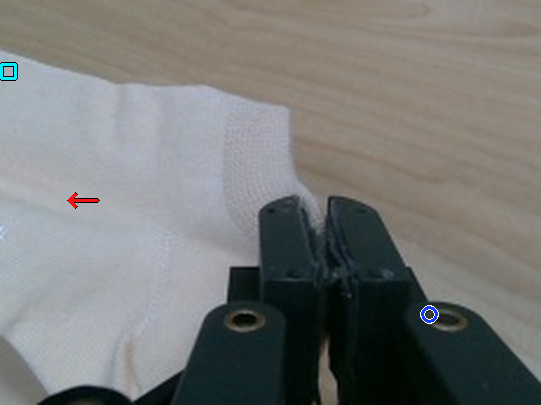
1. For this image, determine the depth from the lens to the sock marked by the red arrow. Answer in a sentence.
The camera depth at the sock marked by the red arrow is 0.13 m.
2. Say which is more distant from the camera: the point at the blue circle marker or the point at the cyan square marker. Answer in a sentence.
Ranking the point at the blue circle marker and the point at the cyan square marker by depth, the farther comes out as the point at the cyan square marker.
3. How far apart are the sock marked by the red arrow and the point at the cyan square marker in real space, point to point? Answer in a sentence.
A straight line from the sock marked by the red arrow to the point at the cyan square marker would be 0.06 m long.
